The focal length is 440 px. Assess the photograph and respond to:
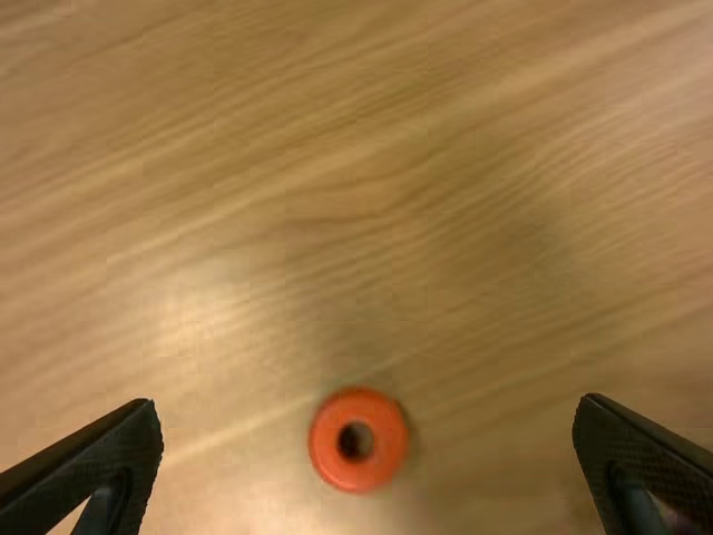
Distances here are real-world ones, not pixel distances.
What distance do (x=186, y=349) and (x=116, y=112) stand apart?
14.0 cm

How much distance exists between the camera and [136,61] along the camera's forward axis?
0.811ft

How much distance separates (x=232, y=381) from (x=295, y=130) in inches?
5.18

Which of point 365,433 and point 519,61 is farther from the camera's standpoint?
point 519,61

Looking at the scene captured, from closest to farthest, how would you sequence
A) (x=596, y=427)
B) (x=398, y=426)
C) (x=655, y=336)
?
(x=596, y=427) < (x=398, y=426) < (x=655, y=336)

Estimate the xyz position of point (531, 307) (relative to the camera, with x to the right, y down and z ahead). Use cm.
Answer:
(8.1, 2.0, 20.5)

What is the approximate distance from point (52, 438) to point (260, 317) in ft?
0.362

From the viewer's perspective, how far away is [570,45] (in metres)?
0.237

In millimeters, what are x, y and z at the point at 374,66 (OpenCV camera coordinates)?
(8, -109, 239)

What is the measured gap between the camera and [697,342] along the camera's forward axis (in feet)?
0.647

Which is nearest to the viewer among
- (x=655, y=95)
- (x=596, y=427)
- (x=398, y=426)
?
(x=596, y=427)

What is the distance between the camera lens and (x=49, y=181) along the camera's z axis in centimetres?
23.2

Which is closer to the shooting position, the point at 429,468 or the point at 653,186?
the point at 429,468

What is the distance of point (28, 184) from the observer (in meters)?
0.232

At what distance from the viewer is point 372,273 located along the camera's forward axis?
0.212 m

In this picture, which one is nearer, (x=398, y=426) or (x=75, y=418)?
(x=398, y=426)

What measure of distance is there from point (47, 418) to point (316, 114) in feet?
0.655

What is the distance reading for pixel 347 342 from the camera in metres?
0.205

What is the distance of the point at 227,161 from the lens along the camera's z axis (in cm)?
23.0

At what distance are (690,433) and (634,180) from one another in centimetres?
12.0

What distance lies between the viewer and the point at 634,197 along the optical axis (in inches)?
8.46

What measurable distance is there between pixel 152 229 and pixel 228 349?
0.247ft

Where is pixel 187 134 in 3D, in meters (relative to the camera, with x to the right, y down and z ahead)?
(-0.093, -0.071, 0.235)
